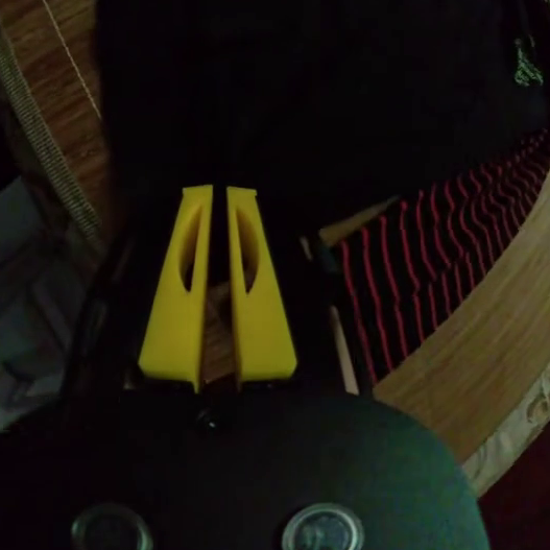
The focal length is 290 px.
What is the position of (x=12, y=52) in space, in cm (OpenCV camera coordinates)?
(-22.2, -17.7, 12.8)

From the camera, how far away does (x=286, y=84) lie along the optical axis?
0.20 m

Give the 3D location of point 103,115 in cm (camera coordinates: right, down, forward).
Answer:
(-13.4, -12.1, 17.7)

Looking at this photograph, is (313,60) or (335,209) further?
(335,209)

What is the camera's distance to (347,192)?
0.848ft

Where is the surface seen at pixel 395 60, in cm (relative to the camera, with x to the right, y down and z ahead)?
(12.3, -18.9, 21.3)

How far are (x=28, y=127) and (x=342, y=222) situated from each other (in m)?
0.30

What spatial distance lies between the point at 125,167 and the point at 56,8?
0.16 m

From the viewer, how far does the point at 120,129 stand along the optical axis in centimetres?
18.6

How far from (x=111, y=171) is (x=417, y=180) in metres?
0.29

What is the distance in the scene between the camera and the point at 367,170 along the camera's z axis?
25.5 cm

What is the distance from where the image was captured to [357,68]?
211 mm

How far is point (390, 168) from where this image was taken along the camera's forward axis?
0.860 ft

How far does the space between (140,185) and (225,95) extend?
0.331 ft

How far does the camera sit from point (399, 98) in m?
0.23

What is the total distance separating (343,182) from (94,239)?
8.87 inches

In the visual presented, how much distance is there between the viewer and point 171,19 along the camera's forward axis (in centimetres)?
15.9

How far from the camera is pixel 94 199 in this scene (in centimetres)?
20.0

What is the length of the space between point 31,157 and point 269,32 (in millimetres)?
233

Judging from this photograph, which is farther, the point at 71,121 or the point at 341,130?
the point at 341,130

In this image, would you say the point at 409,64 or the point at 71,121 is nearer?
the point at 71,121
